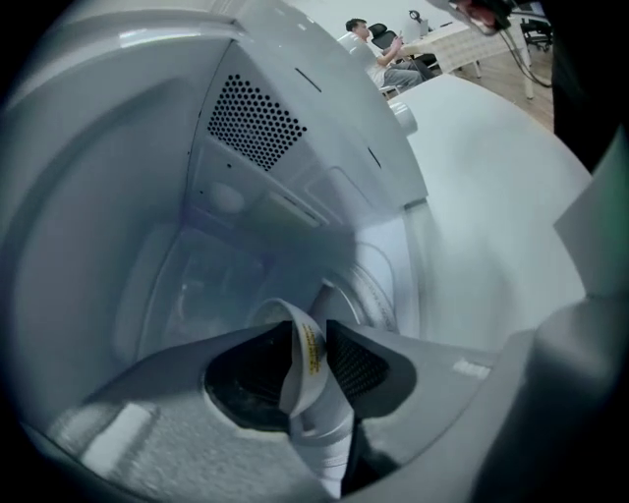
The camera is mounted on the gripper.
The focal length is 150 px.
how far away is the surface at x=431, y=136 from the camera in this shot
=> 0.195 m
